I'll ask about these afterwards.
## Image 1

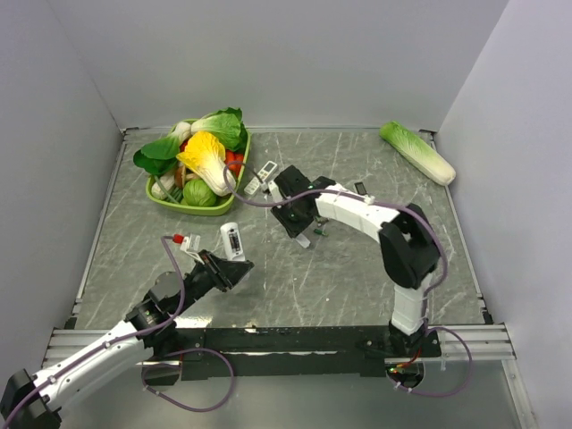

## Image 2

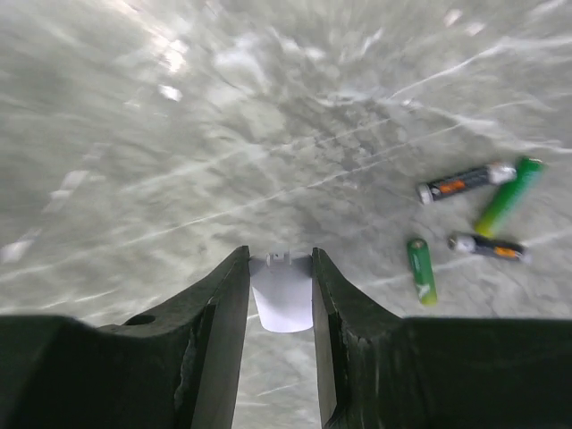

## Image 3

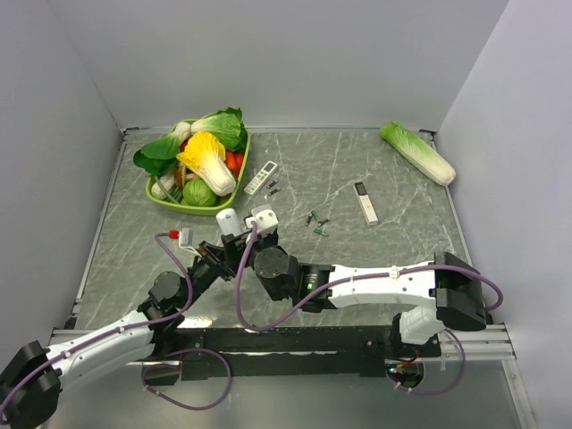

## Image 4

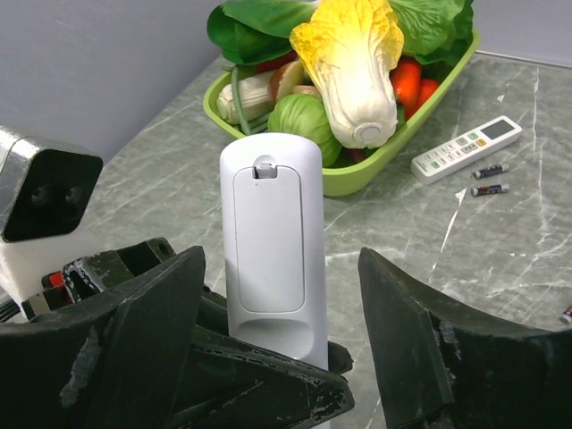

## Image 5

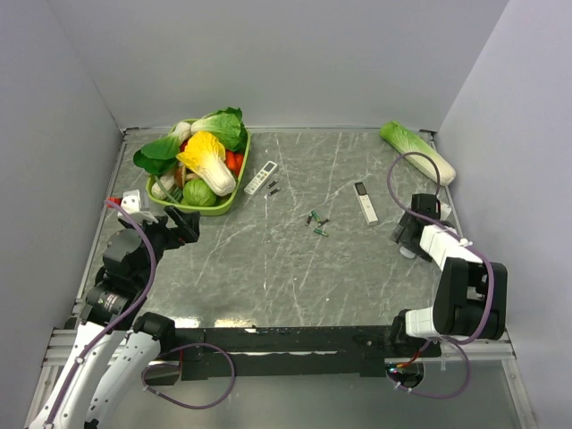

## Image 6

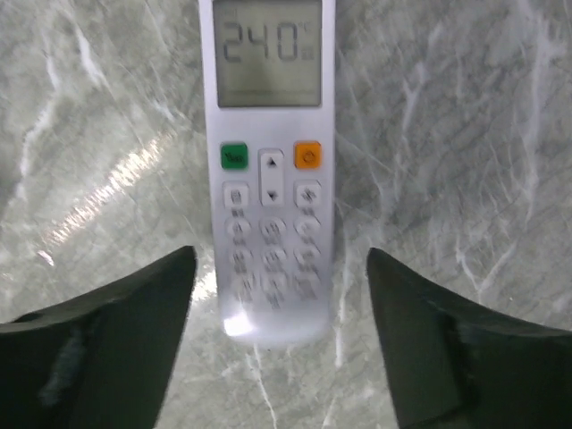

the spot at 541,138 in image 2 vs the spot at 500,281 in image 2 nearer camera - The spot at 541,138 in image 2.
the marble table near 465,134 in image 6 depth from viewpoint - 15.4 centimetres.
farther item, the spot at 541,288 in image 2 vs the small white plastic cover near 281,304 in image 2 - The spot at 541,288 in image 2.
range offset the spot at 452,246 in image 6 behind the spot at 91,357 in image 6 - 10.0 centimetres.
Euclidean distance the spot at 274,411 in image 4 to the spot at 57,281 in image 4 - 10.1 centimetres.
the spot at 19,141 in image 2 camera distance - 16.9 centimetres.
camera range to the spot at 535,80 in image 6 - 14.7 centimetres.
